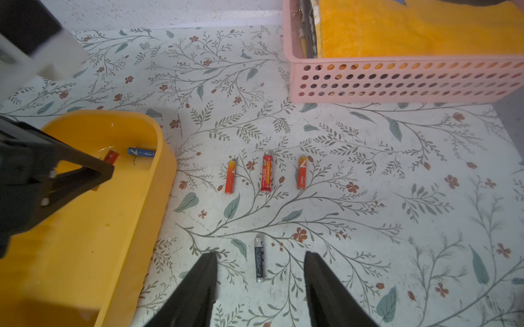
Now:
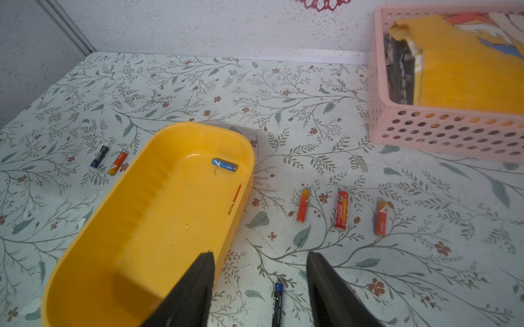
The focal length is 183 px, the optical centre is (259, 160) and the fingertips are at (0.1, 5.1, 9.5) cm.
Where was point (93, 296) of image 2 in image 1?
out of view
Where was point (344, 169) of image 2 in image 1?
[268, 133]
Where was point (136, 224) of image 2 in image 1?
[42, 240]
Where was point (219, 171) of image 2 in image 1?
[138, 160]
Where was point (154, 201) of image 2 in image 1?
[61, 209]
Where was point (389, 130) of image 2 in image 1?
[303, 88]
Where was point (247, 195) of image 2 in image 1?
[170, 180]
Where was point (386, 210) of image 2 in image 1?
[306, 165]
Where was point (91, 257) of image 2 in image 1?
out of view
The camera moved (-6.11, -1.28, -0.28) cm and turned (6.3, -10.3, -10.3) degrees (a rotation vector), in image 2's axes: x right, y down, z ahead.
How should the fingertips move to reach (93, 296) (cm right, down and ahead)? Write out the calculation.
Match in image 1: out of view, so can't triangulate
Depth ≈ 21.3 cm
Right of the camera ≈ -19.4 cm
Down from the camera ≈ 14.9 cm
From the fingertips = (right, down, depth) − fingertips = (-19.4, 14.9, 21.3) − (0.1, 5.1, 9.5) = (-19.5, 9.8, 11.8) cm
Is that point where the fingertips would close? no
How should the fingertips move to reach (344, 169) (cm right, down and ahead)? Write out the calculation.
Match in image 1: (268, 133)
Lens distortion: small
Corrected for the turn = (268, 133) rotated by (-6.3, 10.3, 10.3) degrees = (304, 158)
Disparity in x = 304 − 344 = -40 px
Pixels from centre = 304 − 259 = 45 px
Depth = (focal length × move right − pixels from centre × move ahead) / disparity = (183 × (-6.11) − 45 × (-0.28)) / (-40) = (-1118.13 − (-12.6)) / (-40) = -1105.53 / (-40) = 27.6 cm
Right of the camera ≈ 12.7 cm
Down from the camera ≈ 1.2 cm
From the fingertips = (right, down, depth) − fingertips = (12.7, 1.2, 27.6) − (0.1, 5.1, 9.5) = (12.6, -3.9, 18.1) cm
Is that point where the fingertips would close? no
